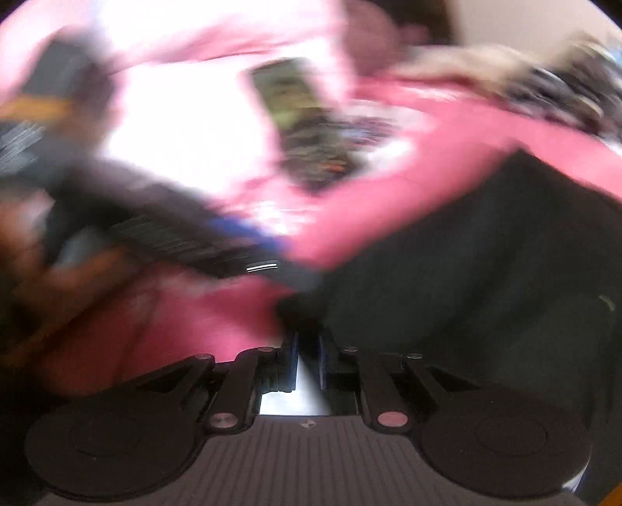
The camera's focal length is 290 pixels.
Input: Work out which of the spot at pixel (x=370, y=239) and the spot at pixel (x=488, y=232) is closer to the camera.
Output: spot at pixel (x=488, y=232)
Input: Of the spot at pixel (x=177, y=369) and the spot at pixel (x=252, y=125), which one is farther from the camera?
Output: spot at pixel (x=252, y=125)
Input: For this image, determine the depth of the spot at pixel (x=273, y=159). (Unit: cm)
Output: 29.3
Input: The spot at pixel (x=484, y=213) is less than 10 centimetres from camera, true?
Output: nope
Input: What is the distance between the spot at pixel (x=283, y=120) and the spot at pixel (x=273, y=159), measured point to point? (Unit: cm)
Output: 4.5
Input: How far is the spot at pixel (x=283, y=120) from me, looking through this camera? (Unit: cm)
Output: 27.0
